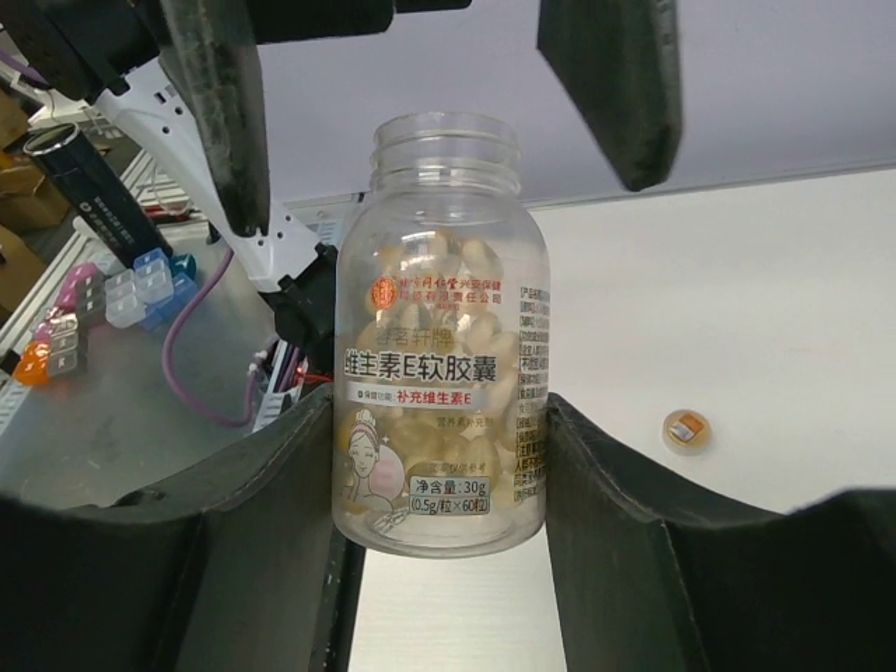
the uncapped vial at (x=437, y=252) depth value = 110 millimetres
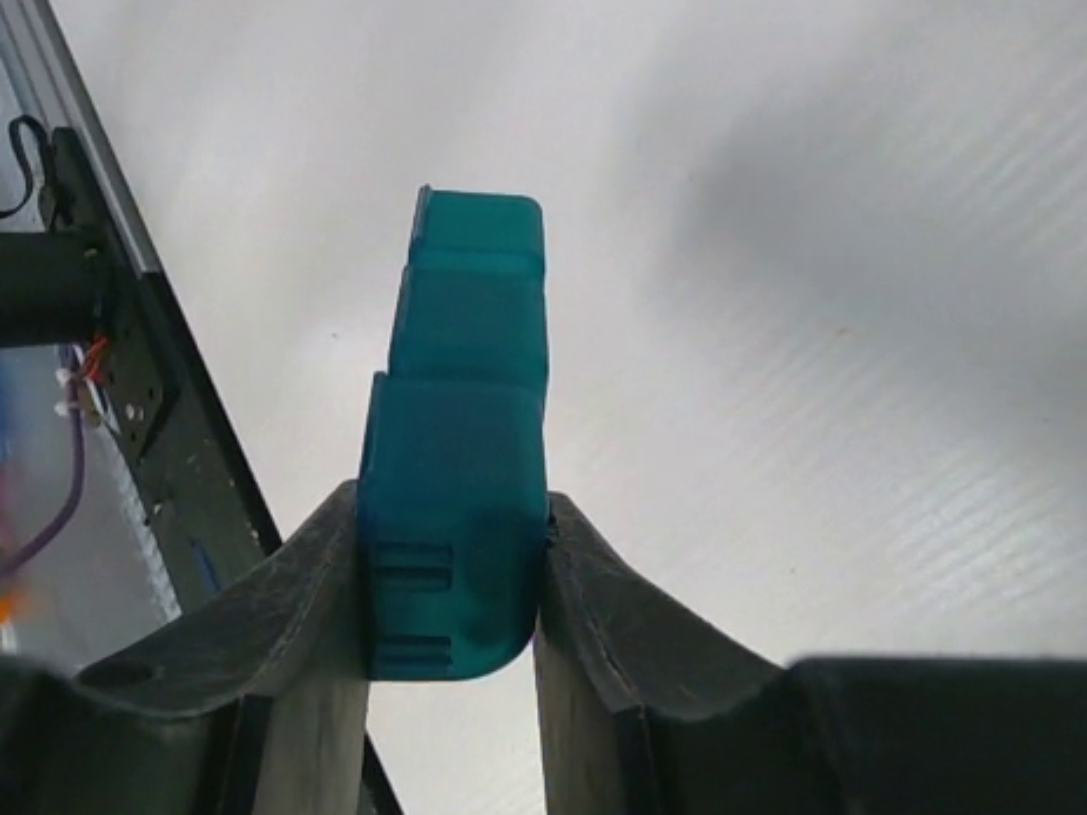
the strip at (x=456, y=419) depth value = 121 millimetres
